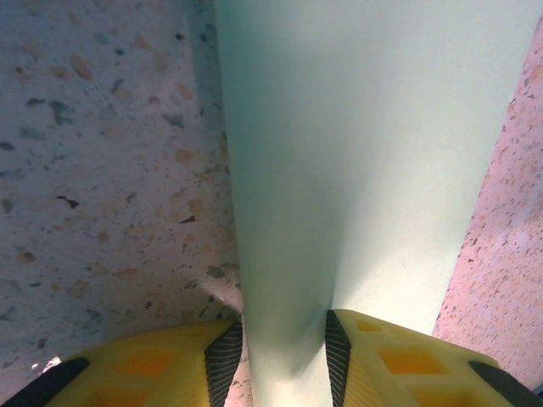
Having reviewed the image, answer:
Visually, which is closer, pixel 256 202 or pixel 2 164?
pixel 2 164

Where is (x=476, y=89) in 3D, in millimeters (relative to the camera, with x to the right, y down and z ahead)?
(54, -30, 87)

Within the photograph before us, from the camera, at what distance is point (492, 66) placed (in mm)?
86

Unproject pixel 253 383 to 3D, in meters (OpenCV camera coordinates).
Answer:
(-0.006, 0.057, 0.104)

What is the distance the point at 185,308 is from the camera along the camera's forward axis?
7.9cm

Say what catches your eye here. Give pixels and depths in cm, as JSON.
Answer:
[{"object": "curled paper", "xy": [365, 153], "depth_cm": 7.8}]

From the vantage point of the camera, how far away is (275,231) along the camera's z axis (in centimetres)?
7.6

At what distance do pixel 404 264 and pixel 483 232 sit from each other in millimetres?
43

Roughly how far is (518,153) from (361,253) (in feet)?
0.227

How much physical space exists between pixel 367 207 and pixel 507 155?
60 mm

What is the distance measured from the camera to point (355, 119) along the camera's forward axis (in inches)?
2.86

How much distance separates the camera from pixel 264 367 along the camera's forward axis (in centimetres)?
9.8

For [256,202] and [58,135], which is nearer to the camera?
[58,135]

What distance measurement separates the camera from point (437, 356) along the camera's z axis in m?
0.063

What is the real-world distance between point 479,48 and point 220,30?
0.217ft

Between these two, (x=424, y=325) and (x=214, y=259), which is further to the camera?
(x=424, y=325)

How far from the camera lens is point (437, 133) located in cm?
8.8

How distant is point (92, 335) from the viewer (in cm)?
7.1
